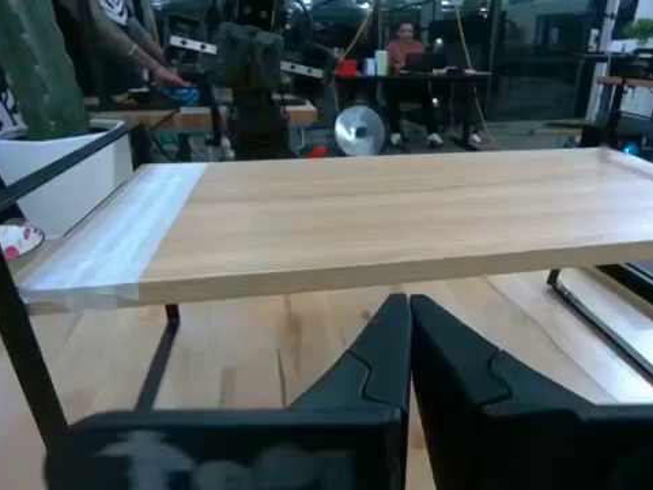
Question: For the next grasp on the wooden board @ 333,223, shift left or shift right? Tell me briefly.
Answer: Easy: left.

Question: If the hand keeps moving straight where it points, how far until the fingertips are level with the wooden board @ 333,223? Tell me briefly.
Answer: 0.128 m in the pointing direction.

